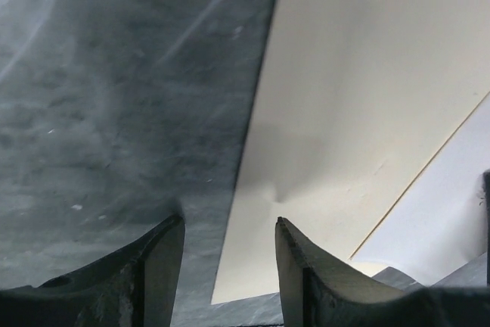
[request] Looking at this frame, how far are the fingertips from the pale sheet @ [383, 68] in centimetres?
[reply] around 9.0 centimetres
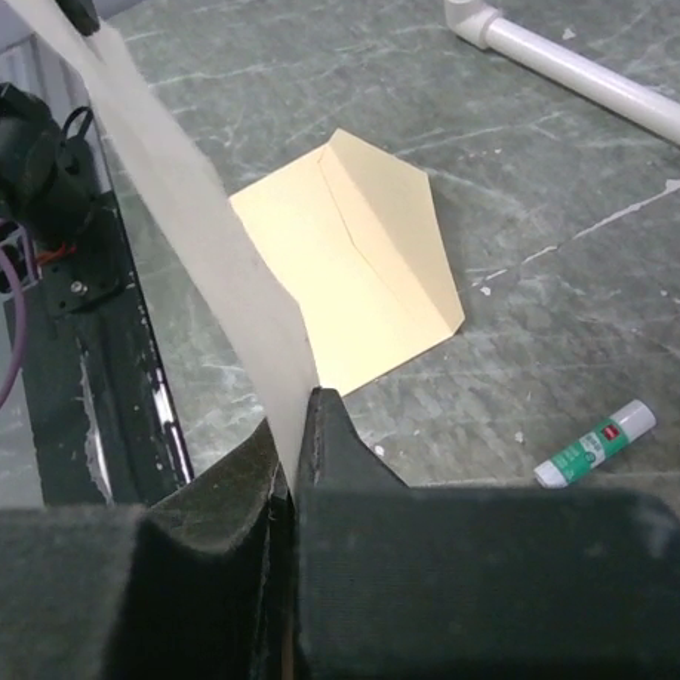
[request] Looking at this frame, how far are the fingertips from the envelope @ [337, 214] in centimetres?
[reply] around 40.8 centimetres
